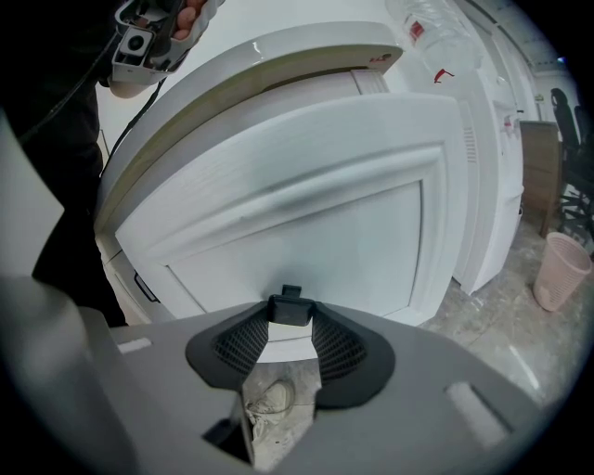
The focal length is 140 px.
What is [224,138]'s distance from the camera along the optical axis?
0.139 meters

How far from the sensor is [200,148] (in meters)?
0.138

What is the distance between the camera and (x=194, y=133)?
0.423 ft

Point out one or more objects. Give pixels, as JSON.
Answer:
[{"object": "water bottle", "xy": [432, 42]}]

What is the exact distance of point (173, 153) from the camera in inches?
5.34

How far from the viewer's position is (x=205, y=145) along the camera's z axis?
136 millimetres
